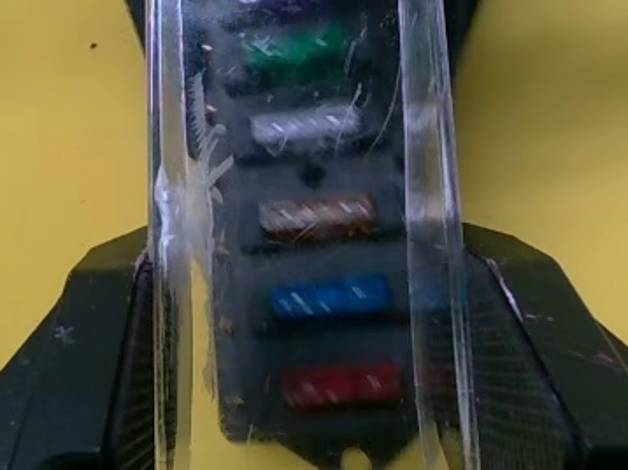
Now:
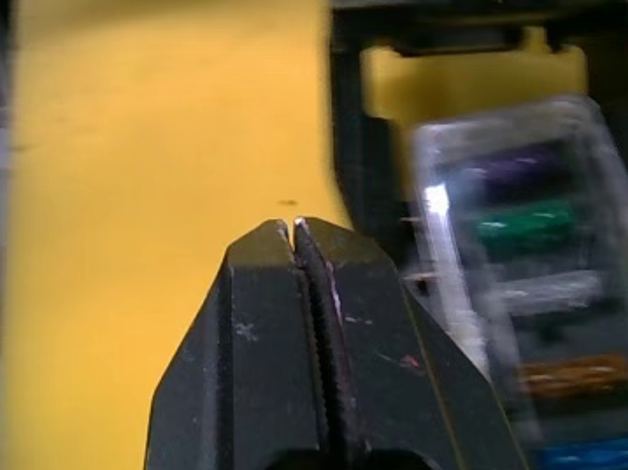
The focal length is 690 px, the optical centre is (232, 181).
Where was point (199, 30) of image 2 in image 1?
out of view
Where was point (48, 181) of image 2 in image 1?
out of view
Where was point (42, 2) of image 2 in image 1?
out of view
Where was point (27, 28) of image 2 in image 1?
out of view
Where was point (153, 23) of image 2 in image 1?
out of view
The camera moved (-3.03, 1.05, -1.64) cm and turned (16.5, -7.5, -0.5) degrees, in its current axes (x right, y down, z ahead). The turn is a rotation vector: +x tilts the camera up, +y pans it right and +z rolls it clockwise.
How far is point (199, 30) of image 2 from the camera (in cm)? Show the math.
Match in image 1: out of view, so can't triangulate
Depth by eye: about 25.2 cm
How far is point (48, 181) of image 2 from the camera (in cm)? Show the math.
Match in image 1: out of view, so can't triangulate
Depth by eye: about 23.0 cm
